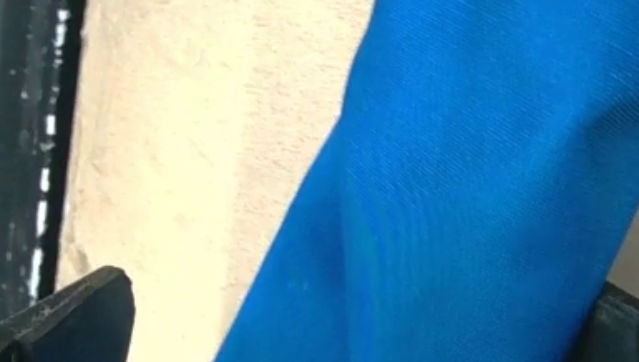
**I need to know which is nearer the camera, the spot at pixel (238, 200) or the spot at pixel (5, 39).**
the spot at pixel (238, 200)

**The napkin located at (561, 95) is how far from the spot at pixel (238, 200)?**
approx 116 mm

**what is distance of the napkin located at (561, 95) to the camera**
Depth: 119 mm.

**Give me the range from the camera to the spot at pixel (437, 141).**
131 mm, roughly.

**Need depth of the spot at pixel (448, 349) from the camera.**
It's about 130 mm away.

